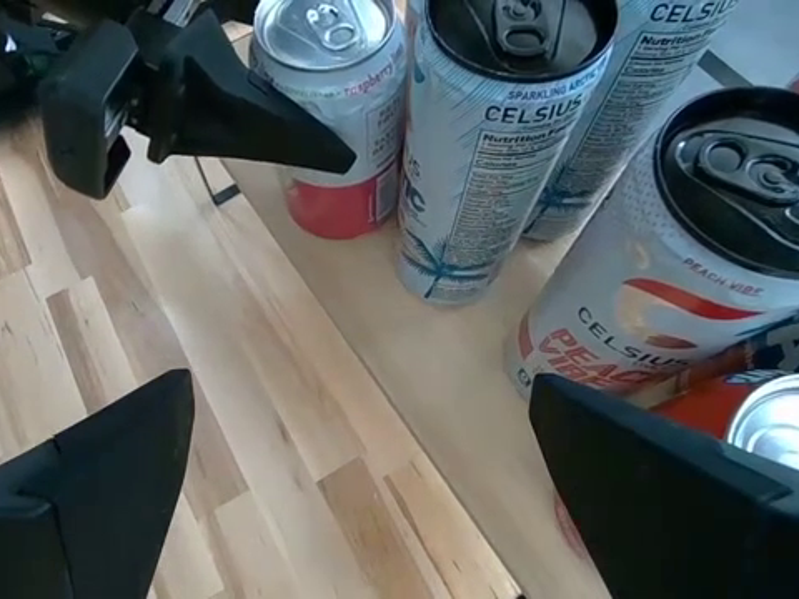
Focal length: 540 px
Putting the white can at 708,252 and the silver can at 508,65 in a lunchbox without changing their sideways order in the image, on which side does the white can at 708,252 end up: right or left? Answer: right
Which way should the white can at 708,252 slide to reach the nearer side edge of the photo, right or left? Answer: right
